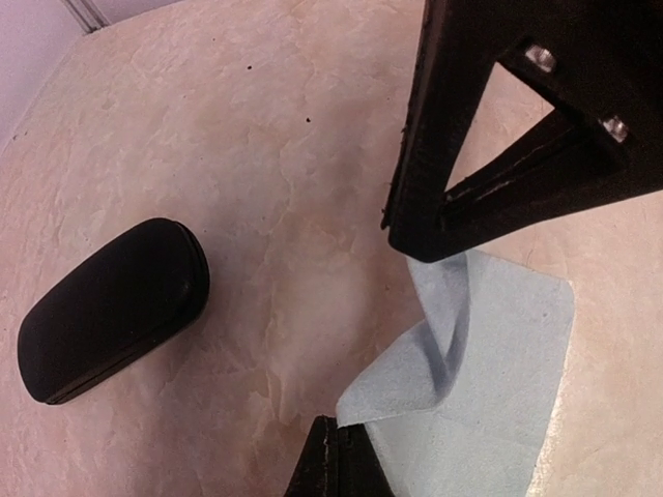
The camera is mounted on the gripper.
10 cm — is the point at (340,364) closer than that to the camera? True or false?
false

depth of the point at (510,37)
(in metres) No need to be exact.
About 0.05 m from the camera.

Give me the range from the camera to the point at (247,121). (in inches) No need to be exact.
It's about 9 in away.

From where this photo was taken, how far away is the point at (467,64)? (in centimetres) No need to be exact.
That's 5 cm.

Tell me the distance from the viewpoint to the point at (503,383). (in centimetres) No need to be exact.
That's 14 cm.

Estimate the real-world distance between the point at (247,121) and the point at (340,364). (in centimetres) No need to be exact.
About 17 cm apart.

